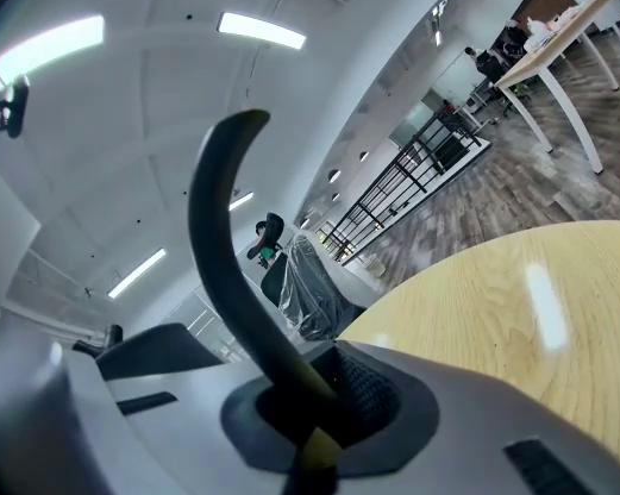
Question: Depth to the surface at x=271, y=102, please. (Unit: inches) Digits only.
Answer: 124.6

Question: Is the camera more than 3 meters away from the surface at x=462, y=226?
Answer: no

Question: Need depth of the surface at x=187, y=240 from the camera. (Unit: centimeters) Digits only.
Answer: 443.5

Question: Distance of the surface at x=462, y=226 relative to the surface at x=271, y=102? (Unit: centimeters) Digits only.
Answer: 400.6

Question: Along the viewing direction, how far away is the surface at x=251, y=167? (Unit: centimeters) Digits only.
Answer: 472.5

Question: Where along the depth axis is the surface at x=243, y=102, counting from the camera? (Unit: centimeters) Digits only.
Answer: 274.3

